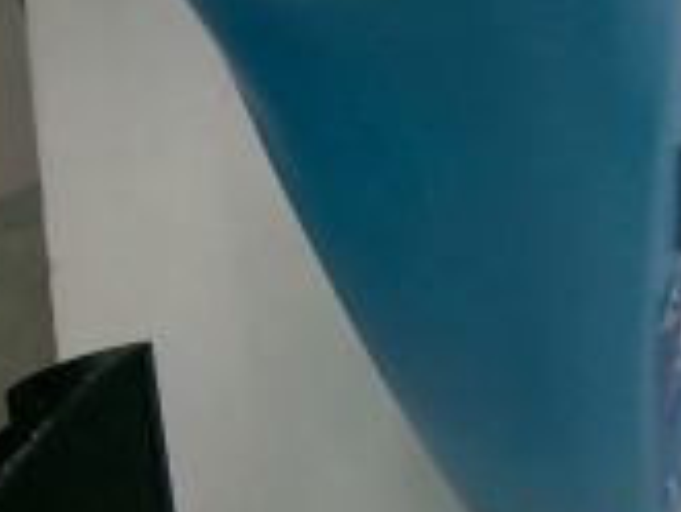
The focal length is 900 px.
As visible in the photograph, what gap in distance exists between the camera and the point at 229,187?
25.6 centimetres

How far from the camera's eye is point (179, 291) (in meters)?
0.24

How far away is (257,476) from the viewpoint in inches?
8.15

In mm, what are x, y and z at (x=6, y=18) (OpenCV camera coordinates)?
(-516, -371, 1541)

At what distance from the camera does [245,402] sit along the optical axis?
218 millimetres

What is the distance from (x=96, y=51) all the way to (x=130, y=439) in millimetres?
232

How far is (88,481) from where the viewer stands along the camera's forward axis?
85 millimetres

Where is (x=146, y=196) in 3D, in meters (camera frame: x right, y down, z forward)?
(-0.053, -0.016, 0.264)

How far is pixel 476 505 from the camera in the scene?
15.7cm

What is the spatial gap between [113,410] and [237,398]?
0.428 ft

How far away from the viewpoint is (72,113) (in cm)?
29.1

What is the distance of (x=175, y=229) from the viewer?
0.25 m

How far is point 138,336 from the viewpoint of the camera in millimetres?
238

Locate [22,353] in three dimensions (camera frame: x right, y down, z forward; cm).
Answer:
(-11.6, 3.7, 35.4)

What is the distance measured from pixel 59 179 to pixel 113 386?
19.7 centimetres
